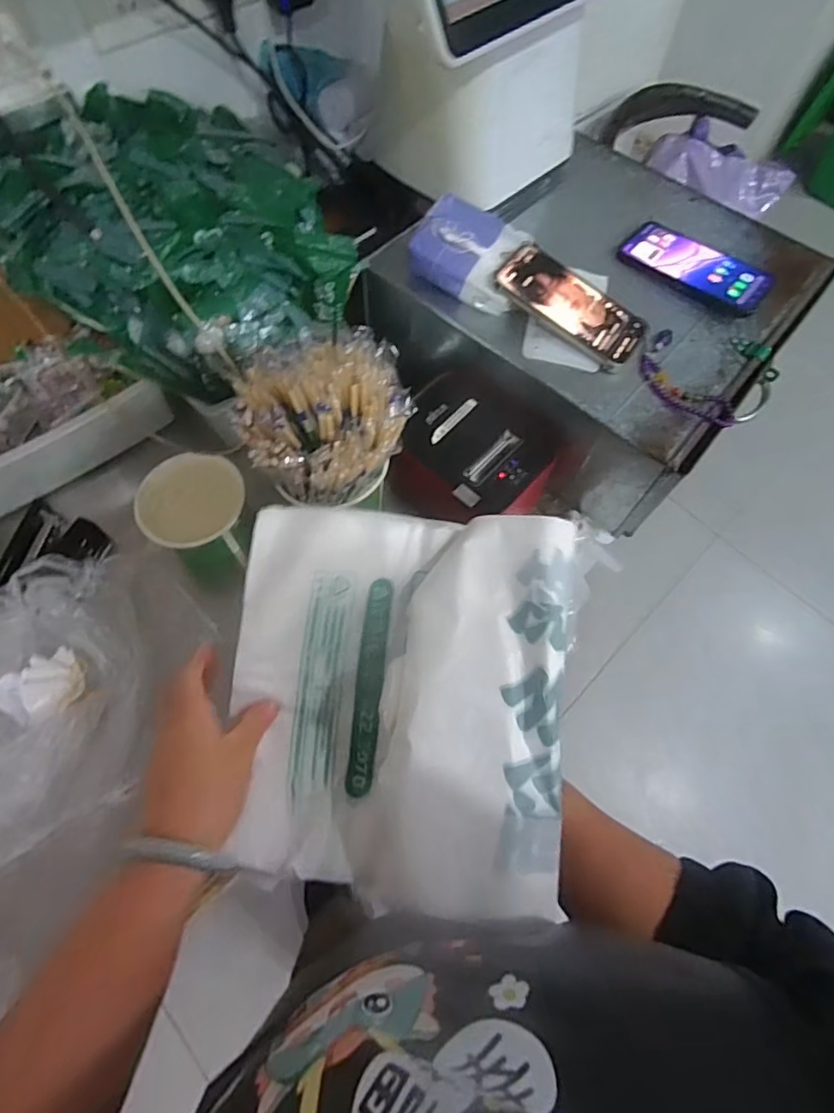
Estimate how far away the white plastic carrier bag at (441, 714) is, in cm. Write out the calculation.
Opposite edges: (418, 518), (418, 912)
Real span ≈ 26.2 cm
Span in pixels = 912 - 518 = 394 px
Focal length ≈ 560 px
Distance = focal length * real span / span in pixels = 560 * 26.2 / 394 = 37.2 cm
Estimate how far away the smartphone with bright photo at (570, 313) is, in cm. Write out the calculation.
Opposite edges: (503, 262), (634, 352)
Real span ≈ 16.2 cm
Span in pixels = sqrt((634 - 503)^2 + (352 - 262)^2) = 159 px
Distance = focal length * real span / span in pixels = 560 * 16.2 / 159 = 57.1 cm
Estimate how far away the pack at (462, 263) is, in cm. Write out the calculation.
Opposite edges: (409, 254), (510, 305)
Real span ≈ 12.1 cm
Span in pixels = sqrt((510 - 409)^2 + (305 - 254)^2) = 113 px
Distance = focal length * real span / span in pixels = 560 * 12.1 / 113 = 60.0 cm
